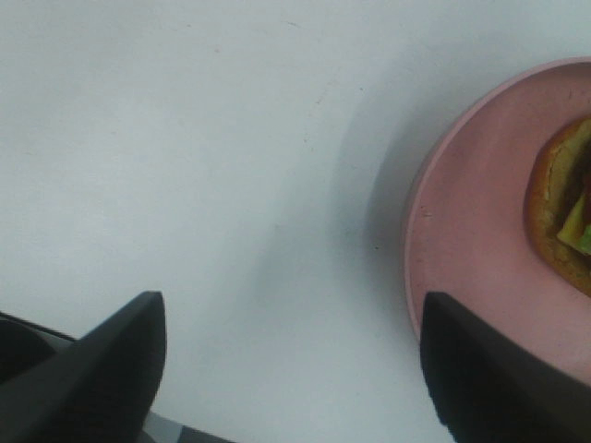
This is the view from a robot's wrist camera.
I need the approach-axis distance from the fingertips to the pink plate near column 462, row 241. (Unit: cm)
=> 13.0 centimeters
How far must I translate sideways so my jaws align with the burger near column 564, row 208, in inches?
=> Right by 5.2 inches
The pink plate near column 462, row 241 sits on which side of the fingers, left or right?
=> Right
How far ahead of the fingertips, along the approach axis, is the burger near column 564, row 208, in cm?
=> 10.7 centimeters
